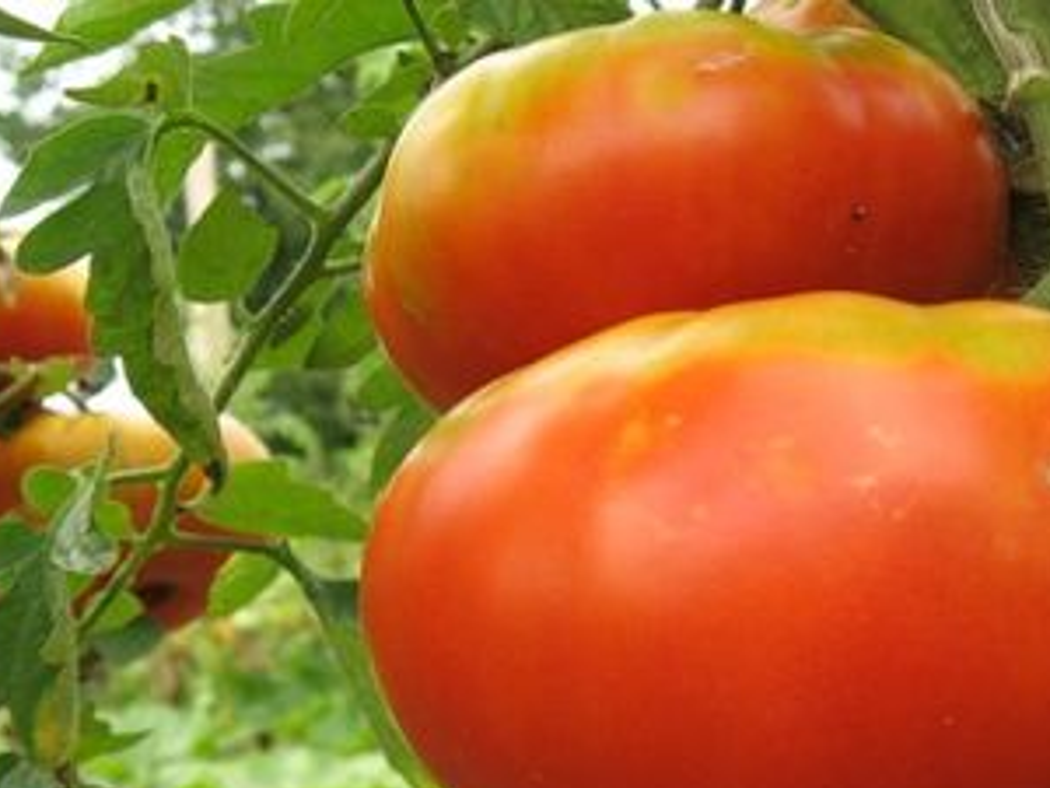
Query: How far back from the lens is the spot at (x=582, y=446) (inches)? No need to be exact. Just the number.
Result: 16
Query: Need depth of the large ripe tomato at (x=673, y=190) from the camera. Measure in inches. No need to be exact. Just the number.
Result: 17
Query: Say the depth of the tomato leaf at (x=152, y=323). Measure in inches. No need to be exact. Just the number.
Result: 19
